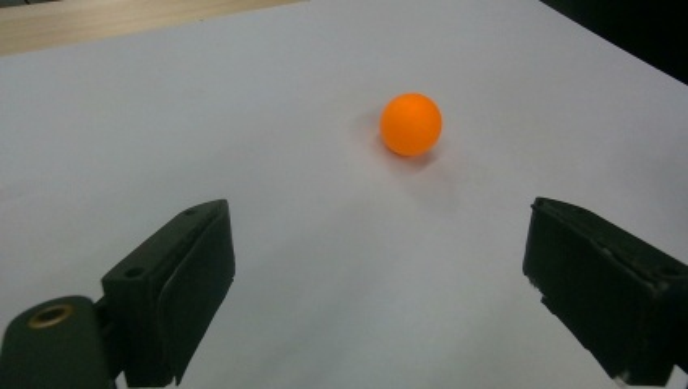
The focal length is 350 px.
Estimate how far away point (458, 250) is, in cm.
20.2
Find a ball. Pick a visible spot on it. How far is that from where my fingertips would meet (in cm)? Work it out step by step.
Where the fingertips would meet: pixel (374, 217), depth ≈ 11.4 cm
Ball: pixel (409, 123), depth ≈ 21.5 cm
Forward = object depth - fingertip depth = 21.5 - 11.4 = 10.1 cm
Right of the fingertips ≈ 3.0 cm
Down from the fingertips ≈ -5.1 cm
Straight-line distance = √(forward² + right² + down²) = √(10.1² + 3.0² + (-5.1)²) = 11.7 cm
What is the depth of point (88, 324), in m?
0.058
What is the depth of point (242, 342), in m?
0.154
